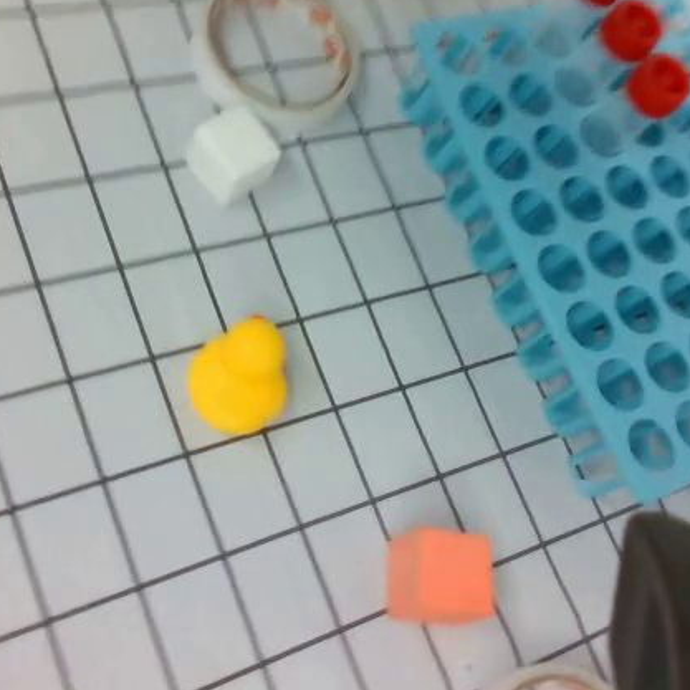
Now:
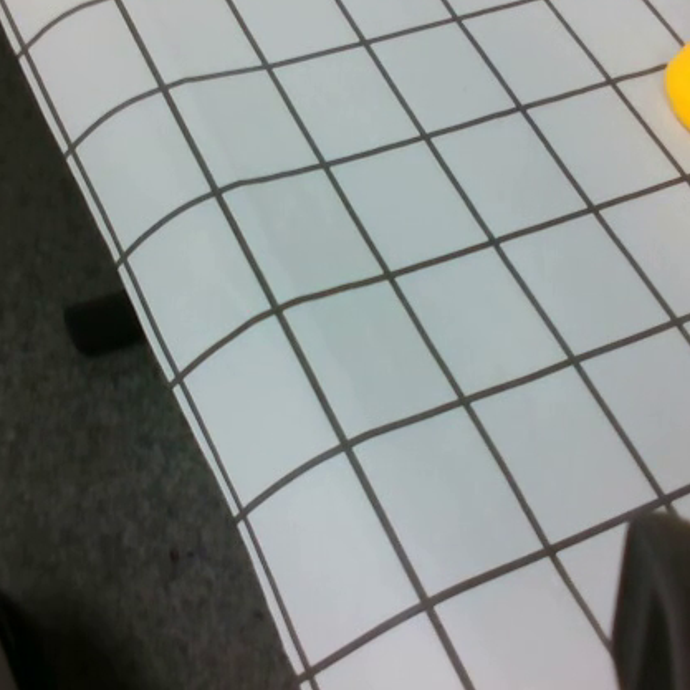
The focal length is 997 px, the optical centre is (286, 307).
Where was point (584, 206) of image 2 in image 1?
[97, 477]
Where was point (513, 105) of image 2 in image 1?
[64, 375]
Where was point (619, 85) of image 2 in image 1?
[158, 362]
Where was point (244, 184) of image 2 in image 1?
out of view
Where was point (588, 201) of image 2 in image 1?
[101, 473]
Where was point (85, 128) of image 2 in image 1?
out of view
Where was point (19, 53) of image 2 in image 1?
out of view
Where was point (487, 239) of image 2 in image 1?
[6, 507]
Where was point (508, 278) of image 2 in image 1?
[13, 545]
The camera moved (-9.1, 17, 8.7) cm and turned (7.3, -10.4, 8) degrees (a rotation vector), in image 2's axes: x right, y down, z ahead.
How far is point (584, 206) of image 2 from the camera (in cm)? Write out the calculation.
Same point in image 1: (97, 477)
Lens distortion: small
Without the rotation = (97, 477) rotated by (-7.3, 10.4, -8) degrees = (312, 620)
Parallax in y = 620 - 206 = 414 px
Pixels from centre = 620 - 307 = 313 px
Depth = (focal length * move down - pixels from centre * move ahead) / parallax = (997 * 17 - 313 * 8.7) / 414 = (16949 - 2723.1) / 414 = 14225.9 / 414 = 34.4 cm
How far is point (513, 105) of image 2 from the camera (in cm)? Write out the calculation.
Same point in image 1: (64, 375)
Lens distortion: small
Without the rotation = (64, 375) rotated by (-7.3, 10.4, -8) degrees = (266, 519)
Parallax in y = 519 - 105 = 414 px
Pixels from centre = 519 - 307 = 212 px
Depth = (focal length * move down - pixels from centre * move ahead) / parallax = (997 * 17 - 212 * 8.7) / 414 = (16949 - 1844.4) / 414 = 15104.6 / 414 = 36.5 cm
